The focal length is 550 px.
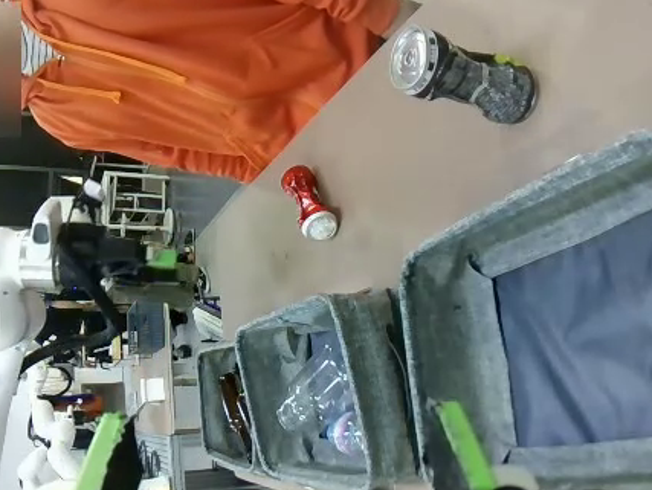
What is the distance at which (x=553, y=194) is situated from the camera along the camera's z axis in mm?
373

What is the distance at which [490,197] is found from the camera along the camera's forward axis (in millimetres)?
515

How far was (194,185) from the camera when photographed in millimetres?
4594

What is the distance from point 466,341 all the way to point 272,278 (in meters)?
0.517

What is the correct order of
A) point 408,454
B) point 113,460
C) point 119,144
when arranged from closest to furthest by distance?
point 113,460
point 408,454
point 119,144

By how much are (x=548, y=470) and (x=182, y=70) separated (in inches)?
29.21

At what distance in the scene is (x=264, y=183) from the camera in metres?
1.027

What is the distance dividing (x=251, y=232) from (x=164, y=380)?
146.4 centimetres

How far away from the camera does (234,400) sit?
103.5 cm

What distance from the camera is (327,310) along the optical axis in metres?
0.618

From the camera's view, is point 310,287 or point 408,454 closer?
point 408,454

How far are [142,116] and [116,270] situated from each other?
0.327m

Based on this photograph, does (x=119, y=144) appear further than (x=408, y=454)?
Yes

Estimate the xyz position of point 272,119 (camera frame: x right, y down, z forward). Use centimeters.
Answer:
(-9.1, -22.0, 94.3)

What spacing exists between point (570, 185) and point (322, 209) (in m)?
0.446

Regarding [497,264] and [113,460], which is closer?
[113,460]

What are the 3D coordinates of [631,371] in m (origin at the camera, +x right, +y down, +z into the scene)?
(0.232, 0.092, 0.365)

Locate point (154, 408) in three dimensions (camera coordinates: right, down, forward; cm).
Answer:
(-76.1, 73.6, 231.3)

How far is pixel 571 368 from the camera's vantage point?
416 millimetres

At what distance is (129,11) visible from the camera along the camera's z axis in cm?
74.1

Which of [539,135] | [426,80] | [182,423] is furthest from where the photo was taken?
[182,423]

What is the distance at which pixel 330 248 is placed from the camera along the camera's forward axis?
790 millimetres

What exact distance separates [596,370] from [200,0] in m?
0.729
